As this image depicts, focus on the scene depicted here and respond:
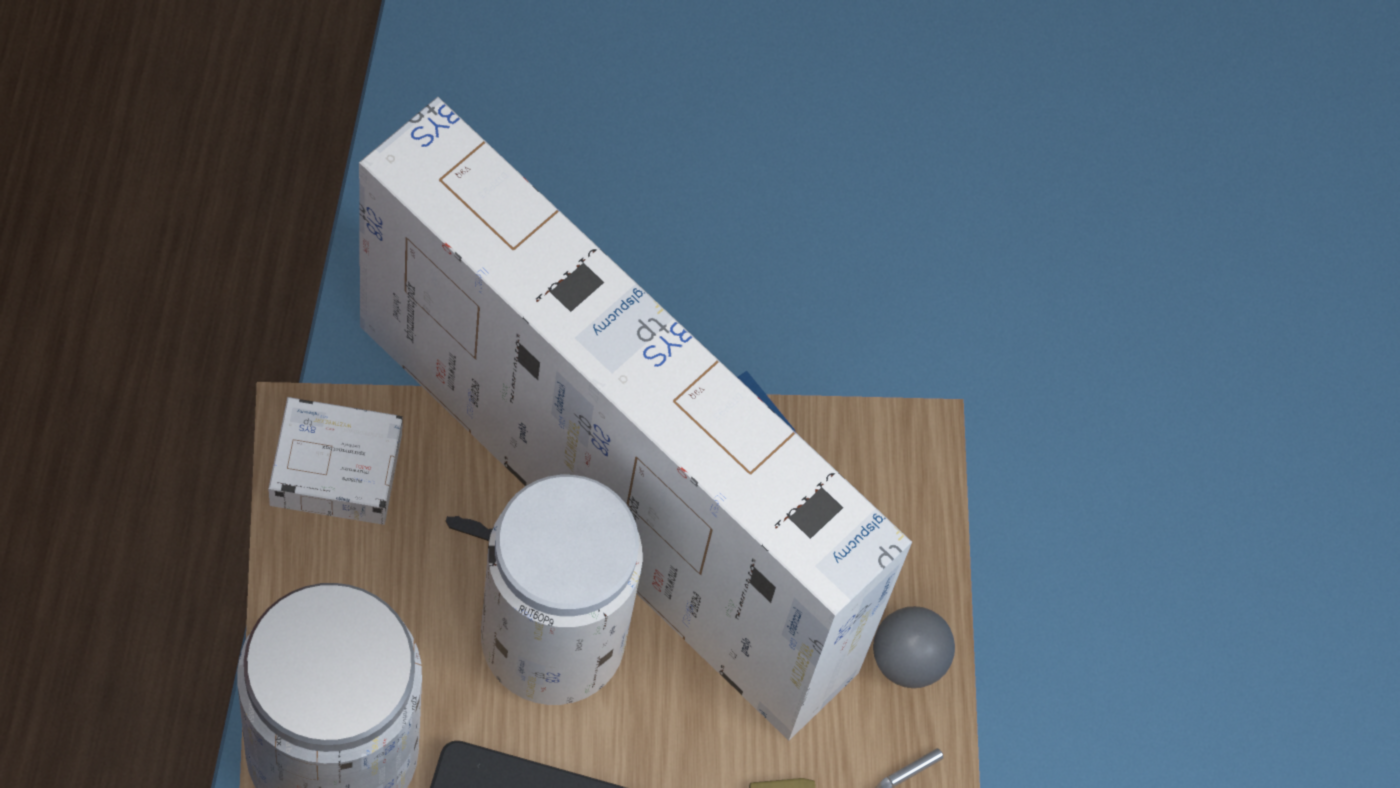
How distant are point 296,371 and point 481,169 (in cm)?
91.6

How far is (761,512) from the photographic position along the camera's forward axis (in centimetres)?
166.9

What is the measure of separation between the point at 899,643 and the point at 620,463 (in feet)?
0.626

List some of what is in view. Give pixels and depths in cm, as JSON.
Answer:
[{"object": "box", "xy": [621, 415], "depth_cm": 168.7}]

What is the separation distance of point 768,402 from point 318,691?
1.048 ft

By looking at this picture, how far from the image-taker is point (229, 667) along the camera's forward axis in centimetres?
252.4

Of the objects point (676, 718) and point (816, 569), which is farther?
point (676, 718)

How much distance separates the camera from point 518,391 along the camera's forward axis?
1.778 metres

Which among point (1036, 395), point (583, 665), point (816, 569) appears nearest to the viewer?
point (816, 569)

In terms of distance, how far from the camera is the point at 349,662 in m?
1.682

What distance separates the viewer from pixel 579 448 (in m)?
1.767

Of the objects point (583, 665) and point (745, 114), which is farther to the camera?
point (745, 114)

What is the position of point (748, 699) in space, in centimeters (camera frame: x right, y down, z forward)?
(2.5, 16.0, 183.9)

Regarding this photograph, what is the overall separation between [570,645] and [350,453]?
0.187 m

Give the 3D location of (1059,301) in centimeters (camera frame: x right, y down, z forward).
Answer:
(19.9, -5.1, 194.9)

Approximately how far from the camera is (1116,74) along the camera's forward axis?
79.04 inches

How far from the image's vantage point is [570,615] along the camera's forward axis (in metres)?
1.706

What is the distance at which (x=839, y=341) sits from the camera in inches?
75.90
